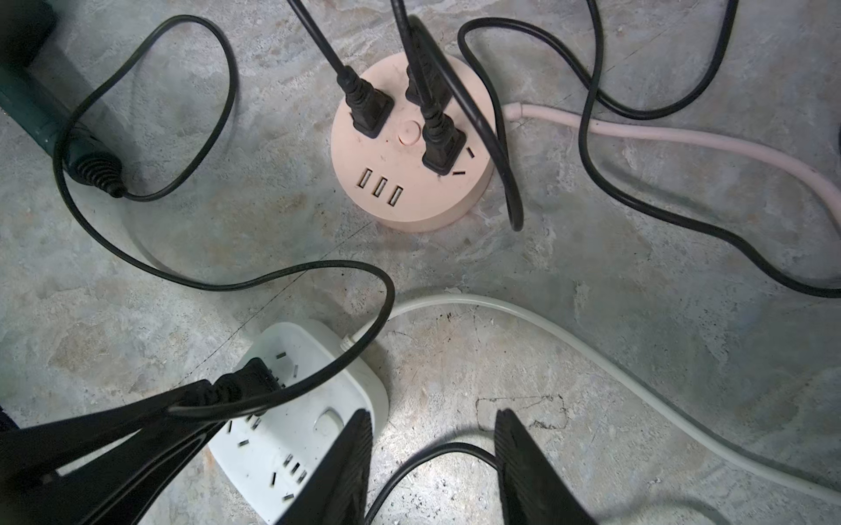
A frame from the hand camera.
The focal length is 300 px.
**Question:** Gripper fingertips — closer to the round peach socket hub at (416,199) or the plug at (369,103)? Answer in JSON.
**Answer:** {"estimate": "round peach socket hub"}

